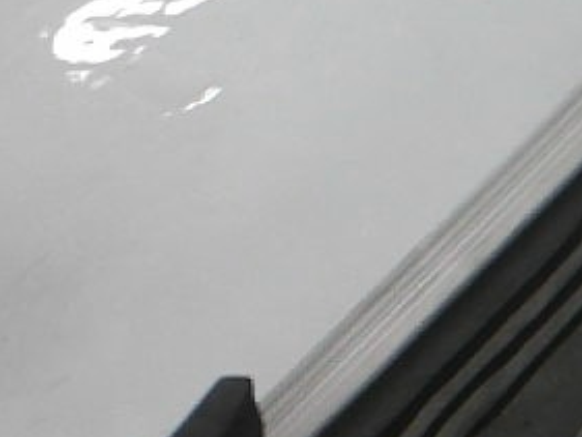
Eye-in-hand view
**Camera distance of the point at (150, 199)?**
About 0.277 metres

**i need the depth for the point at (415, 65)**
About 0.291 metres

**What's the distance between the point at (187, 141) and the point at (150, 199)?**
About 0.018 metres

